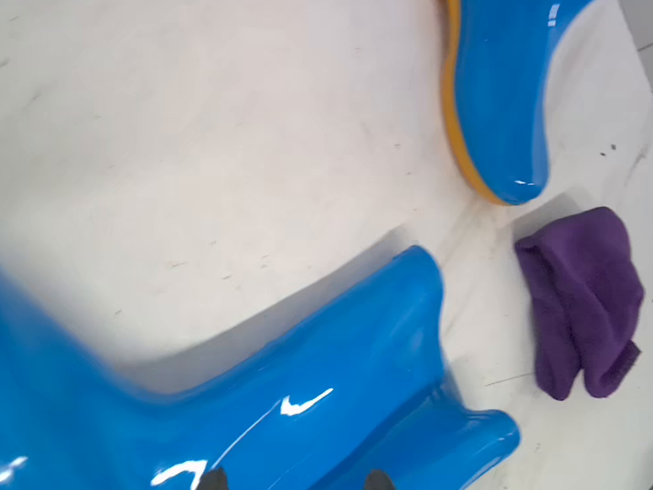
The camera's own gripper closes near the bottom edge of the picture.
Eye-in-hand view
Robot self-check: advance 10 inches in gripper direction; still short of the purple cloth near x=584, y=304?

No.

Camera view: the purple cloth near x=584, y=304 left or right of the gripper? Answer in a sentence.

In this image, the purple cloth near x=584, y=304 sits on the gripper's right.

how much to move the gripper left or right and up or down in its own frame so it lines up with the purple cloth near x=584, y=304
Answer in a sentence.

The alignment correction needed for the purple cloth near x=584, y=304 in the gripper's frame is 9.0 inches to the right and 4.2 inches down.

